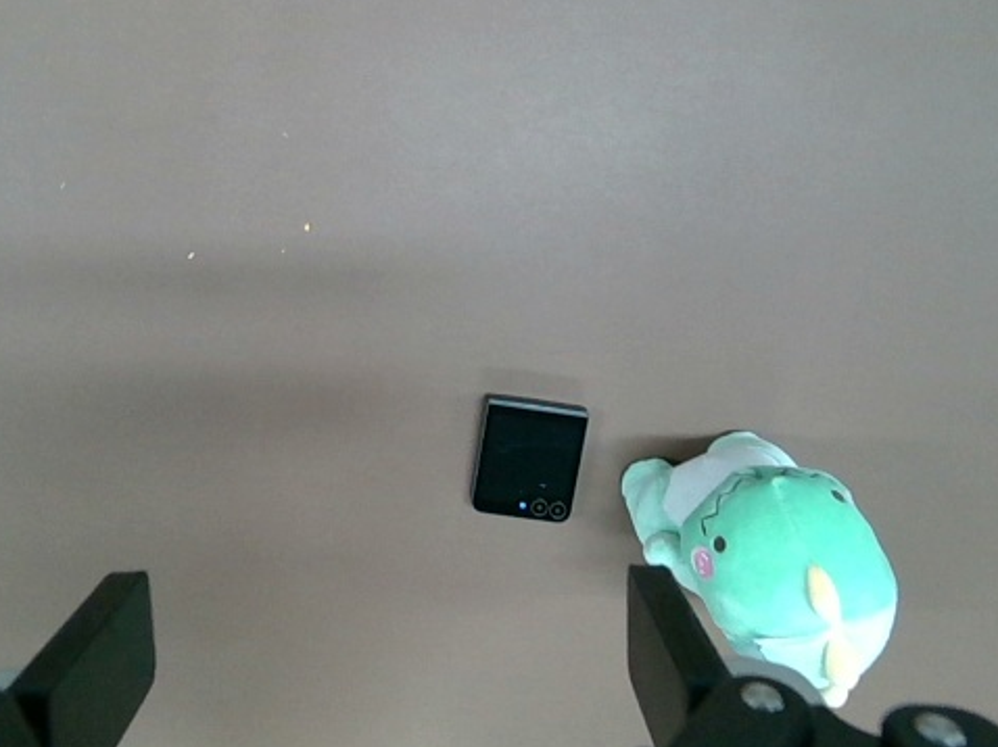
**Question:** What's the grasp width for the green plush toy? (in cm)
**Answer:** Approx. 10.0 cm

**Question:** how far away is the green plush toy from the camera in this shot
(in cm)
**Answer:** Approx. 40.1 cm

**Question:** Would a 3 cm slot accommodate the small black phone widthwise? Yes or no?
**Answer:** No

